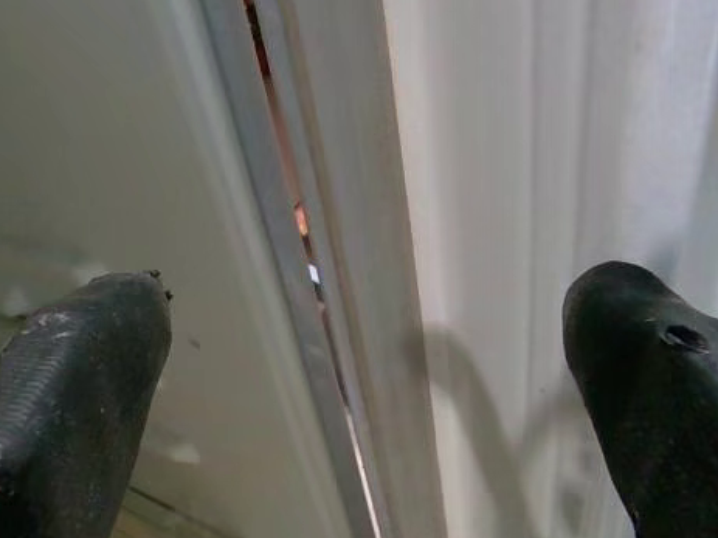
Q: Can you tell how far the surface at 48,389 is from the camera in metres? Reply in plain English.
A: Approximately 0.064 metres.
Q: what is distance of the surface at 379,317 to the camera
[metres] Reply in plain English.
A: Roughly 0.232 metres from the viewpoint.
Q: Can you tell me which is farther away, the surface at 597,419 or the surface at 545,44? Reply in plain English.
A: I'd go with the surface at 545,44.
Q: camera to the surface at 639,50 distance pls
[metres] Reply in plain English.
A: I'd estimate 0.134 metres.
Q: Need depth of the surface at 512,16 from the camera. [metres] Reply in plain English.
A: Roughly 0.145 metres.
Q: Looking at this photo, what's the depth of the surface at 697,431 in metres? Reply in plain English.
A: The camera is 0.069 metres from the surface at 697,431.
